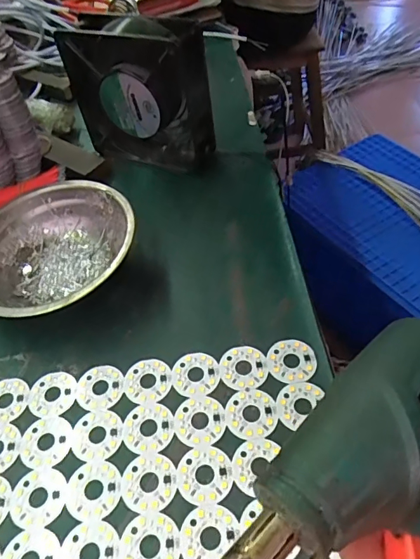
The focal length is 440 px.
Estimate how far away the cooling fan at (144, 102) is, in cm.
39.8
